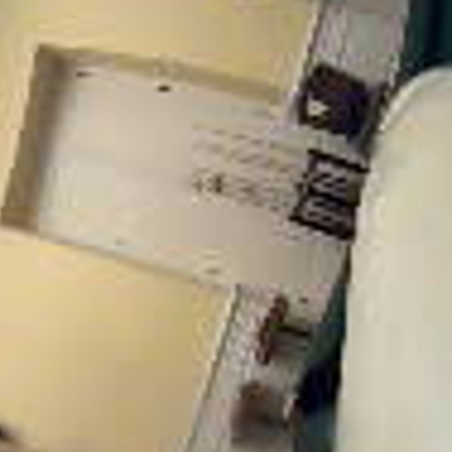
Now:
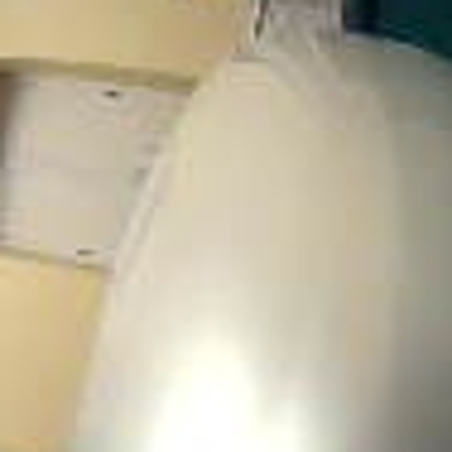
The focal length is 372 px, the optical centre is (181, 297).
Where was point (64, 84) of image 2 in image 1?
[118, 77]
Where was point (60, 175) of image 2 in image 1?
[106, 166]
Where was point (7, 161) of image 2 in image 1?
[55, 148]
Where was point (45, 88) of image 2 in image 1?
[98, 80]
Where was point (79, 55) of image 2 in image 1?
[134, 48]
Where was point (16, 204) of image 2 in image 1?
[61, 190]
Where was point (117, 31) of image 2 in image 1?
[174, 27]
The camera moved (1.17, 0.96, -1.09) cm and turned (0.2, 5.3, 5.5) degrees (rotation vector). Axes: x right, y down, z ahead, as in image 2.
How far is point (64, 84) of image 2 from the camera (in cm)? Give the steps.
Match in image 1: (118, 77)
Lens distortion: too large to triangulate
Depth ≈ 260.7 cm
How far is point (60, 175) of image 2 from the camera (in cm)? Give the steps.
Match in image 1: (106, 166)
Lens distortion: too large to triangulate
Depth ≈ 266.7 cm
